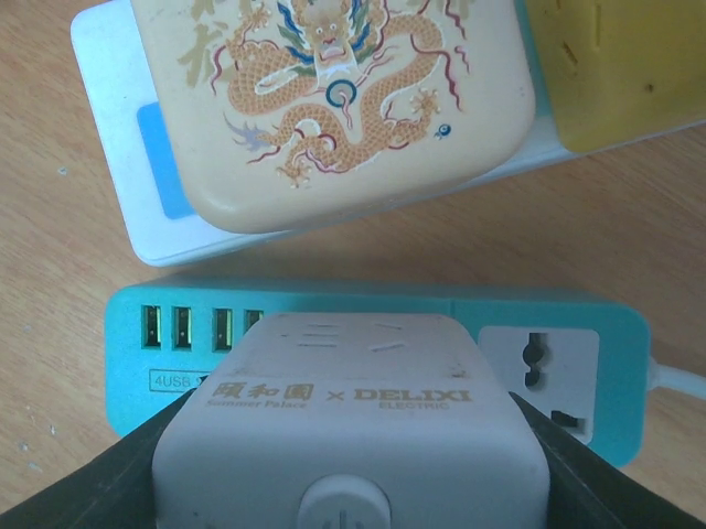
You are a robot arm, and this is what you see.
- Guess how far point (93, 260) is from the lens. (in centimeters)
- 15.9 centimeters
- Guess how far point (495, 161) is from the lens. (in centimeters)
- 6.6 centimeters
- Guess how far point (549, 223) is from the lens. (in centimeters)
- 14.9 centimeters
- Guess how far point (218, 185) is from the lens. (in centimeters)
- 6.6 centimeters
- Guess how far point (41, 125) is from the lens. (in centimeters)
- 15.6 centimeters
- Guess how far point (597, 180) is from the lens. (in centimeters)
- 14.7 centimeters
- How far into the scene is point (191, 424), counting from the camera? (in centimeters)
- 6.2 centimeters
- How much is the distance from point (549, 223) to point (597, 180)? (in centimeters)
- 2.1 centimeters
